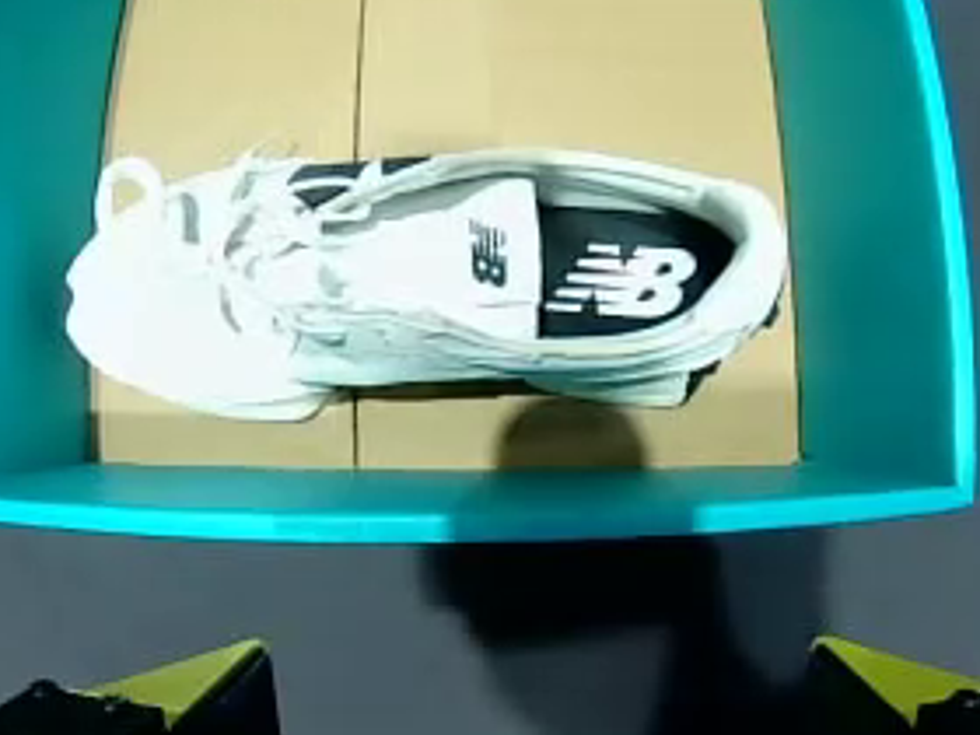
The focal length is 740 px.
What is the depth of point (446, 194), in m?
0.243
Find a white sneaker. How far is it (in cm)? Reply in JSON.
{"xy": [264, 285], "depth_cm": 23.9}
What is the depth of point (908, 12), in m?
0.217
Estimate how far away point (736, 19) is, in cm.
35.0
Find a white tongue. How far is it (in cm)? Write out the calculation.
Pixel: (449, 250)
Endpoints: (330, 259), (540, 259)
Apparent size = 540 - 330 = 210 px
True size ~ 7.1 cm
Depth = focal length * true size / apparent size = 740 * 7.1 / 210 = 25.0 cm
